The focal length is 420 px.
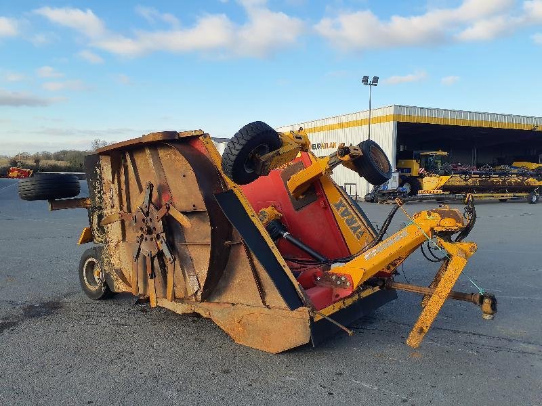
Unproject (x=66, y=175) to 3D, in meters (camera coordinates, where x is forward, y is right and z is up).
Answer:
(5.30, -2.59, 0.35)

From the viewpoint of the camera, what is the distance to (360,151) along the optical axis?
4230 millimetres

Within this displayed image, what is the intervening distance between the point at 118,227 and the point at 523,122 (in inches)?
1279

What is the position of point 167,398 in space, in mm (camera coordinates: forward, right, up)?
(3031, -752, -1419)

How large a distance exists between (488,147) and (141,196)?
44.7 meters

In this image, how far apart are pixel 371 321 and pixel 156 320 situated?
2.36 m

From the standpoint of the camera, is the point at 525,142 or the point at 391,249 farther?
the point at 525,142

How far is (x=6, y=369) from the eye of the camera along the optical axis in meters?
3.51

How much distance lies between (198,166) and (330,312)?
5.69 ft

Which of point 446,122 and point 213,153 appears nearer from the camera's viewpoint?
point 213,153

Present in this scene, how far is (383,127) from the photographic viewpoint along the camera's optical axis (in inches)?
984

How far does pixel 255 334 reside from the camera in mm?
3604

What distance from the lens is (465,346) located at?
3.94 m

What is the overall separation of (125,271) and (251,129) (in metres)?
2.41

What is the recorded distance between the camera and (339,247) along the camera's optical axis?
5.05m

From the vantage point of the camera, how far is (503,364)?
3.56m

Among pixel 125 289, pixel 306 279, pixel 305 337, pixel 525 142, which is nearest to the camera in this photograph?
pixel 305 337

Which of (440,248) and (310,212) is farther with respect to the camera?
(310,212)

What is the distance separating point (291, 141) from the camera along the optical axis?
4.13 m

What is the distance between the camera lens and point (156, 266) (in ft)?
13.9

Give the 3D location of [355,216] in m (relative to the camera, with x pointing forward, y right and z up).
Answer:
(5.09, 1.02, -0.16)

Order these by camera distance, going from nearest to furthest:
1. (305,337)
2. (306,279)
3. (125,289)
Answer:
(305,337) → (306,279) → (125,289)

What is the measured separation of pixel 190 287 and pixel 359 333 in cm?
175
